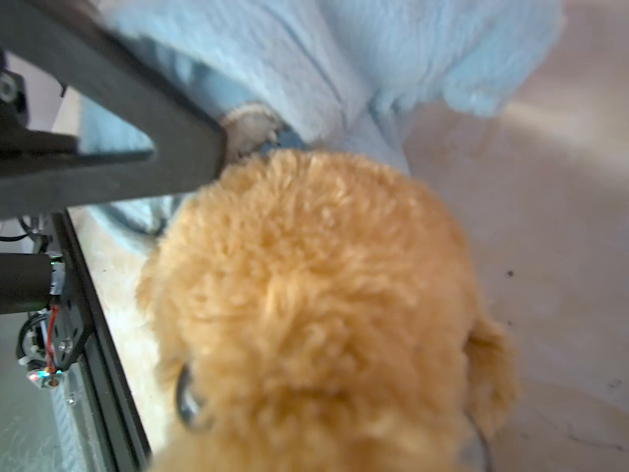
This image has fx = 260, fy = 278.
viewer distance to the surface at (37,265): 267 mm.
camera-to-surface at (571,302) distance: 105 mm.
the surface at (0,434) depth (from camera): 353 mm.
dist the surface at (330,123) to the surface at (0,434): 615 mm.
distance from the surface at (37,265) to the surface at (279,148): 362 mm.
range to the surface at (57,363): 270 mm.
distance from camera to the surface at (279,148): 68 mm.
